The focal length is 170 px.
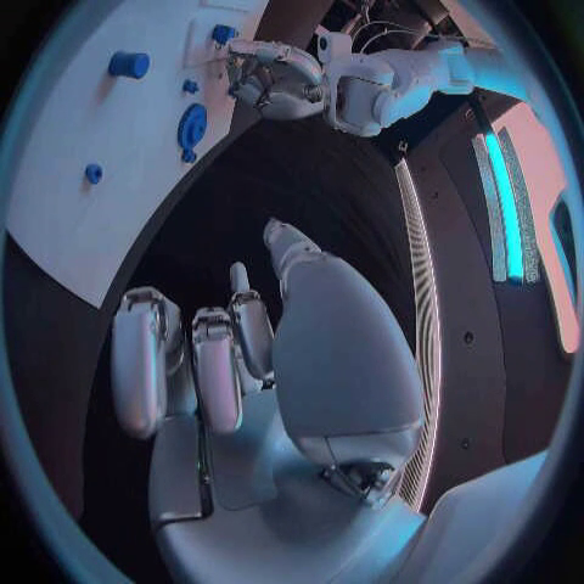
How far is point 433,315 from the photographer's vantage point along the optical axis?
108.6 centimetres

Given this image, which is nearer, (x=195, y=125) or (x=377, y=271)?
(x=195, y=125)

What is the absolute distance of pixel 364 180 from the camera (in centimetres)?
133.3

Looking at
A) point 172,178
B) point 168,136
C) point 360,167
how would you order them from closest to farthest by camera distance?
point 168,136 < point 172,178 < point 360,167

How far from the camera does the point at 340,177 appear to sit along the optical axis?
1140mm

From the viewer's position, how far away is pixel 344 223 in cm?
103.0

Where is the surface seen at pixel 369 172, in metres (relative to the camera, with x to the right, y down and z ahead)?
(0.874, -1.030, 1.449)

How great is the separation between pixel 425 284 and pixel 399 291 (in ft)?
1.22

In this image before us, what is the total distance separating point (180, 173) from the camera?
9.10 inches

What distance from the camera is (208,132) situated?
9.44 inches

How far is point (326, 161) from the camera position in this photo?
1111 millimetres

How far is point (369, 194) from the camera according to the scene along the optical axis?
4.277 feet

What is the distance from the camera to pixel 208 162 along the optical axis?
12.77 inches

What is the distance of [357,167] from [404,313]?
45.97 inches

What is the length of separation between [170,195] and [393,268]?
146.9 cm

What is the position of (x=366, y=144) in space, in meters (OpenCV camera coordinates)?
(1.058, -1.585, 1.698)

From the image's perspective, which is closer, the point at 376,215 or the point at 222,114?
the point at 222,114

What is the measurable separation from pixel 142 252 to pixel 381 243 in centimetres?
143.9

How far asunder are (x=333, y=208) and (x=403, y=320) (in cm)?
90.1

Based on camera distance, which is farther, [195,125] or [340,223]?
[340,223]

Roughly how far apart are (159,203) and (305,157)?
3.486 feet

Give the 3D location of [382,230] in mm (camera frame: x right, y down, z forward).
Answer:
(831, -433, 1256)

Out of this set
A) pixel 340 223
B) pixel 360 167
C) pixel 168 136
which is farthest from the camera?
pixel 360 167
